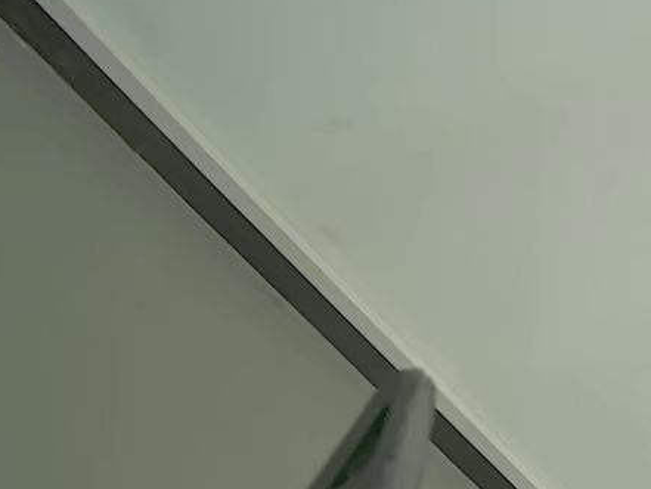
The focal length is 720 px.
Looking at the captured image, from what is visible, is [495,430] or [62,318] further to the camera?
[495,430]

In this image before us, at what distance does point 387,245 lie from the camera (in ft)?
2.604

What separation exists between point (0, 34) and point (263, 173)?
10.42 inches

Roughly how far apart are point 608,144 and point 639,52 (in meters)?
0.087

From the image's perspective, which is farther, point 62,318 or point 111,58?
point 111,58

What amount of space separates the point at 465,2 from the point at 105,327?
16.56 inches

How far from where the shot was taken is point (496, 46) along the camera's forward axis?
0.664 metres

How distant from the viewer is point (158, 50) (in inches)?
31.32

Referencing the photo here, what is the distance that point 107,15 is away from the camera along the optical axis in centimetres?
80.0

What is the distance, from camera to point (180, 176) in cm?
83.8

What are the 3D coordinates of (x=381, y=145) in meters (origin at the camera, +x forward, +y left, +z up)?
(0.749, -0.057, 0.098)

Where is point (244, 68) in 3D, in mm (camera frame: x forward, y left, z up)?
(770, 70, 166)

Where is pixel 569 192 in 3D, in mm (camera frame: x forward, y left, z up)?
(692, -234, 55)

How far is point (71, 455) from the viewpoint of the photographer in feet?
2.002

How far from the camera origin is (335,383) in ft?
2.755

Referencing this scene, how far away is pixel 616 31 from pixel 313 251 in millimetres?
391

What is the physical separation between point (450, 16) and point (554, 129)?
13.5cm

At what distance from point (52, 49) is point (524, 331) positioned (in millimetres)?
542

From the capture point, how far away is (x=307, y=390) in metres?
0.808

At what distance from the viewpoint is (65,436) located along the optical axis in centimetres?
61.6
